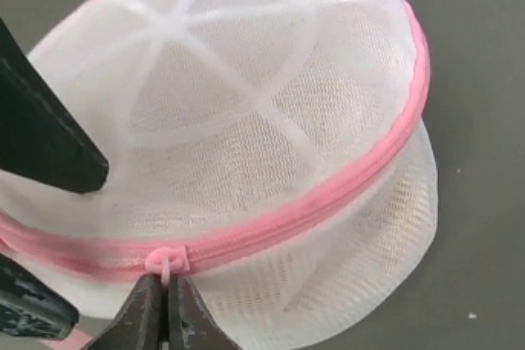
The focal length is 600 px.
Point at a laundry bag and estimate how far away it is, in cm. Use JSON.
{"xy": [245, 84], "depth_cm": 16.7}
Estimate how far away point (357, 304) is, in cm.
18.9
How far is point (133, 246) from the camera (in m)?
0.146
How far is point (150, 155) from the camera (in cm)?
16.2
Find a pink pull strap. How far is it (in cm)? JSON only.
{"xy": [170, 260], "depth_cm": 14.1}
